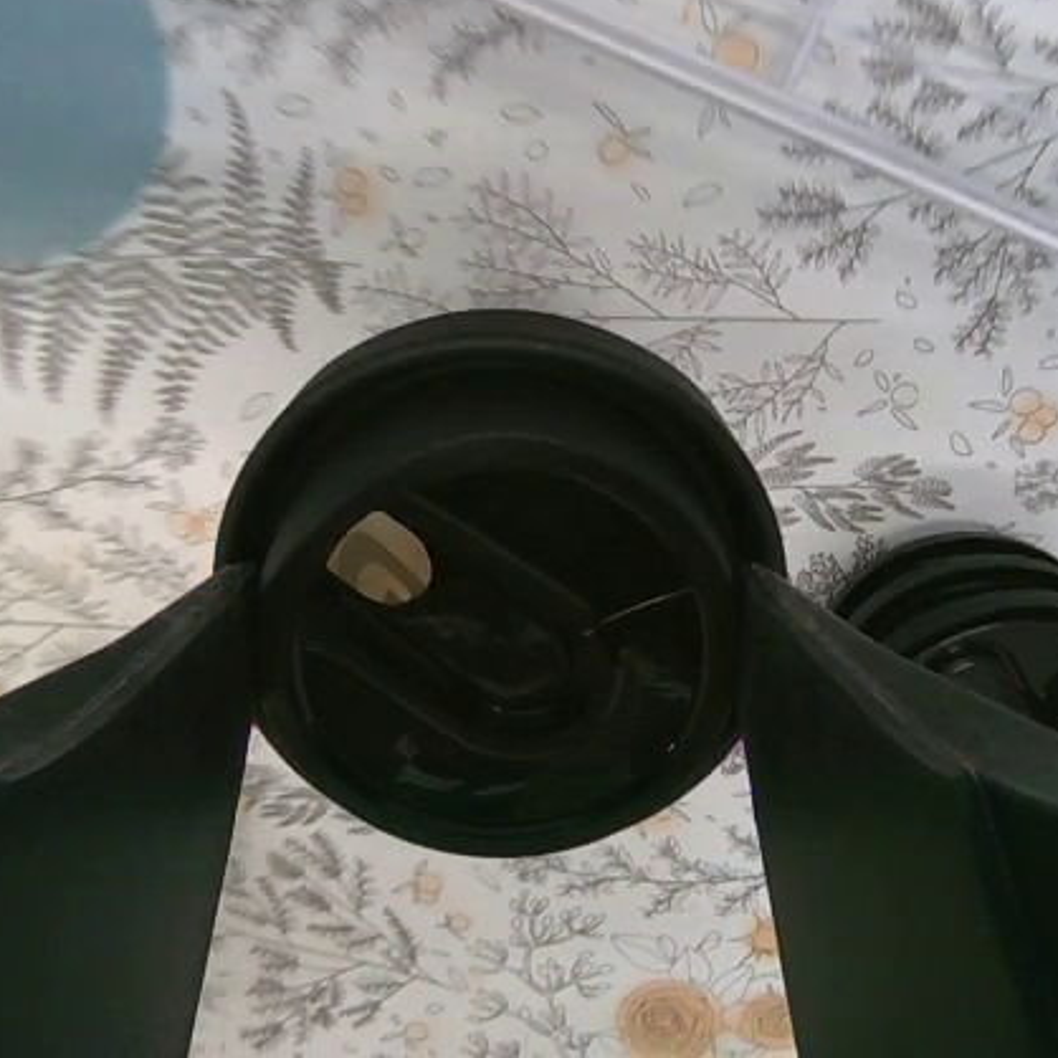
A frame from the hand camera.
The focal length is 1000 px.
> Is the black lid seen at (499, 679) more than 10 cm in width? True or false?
false
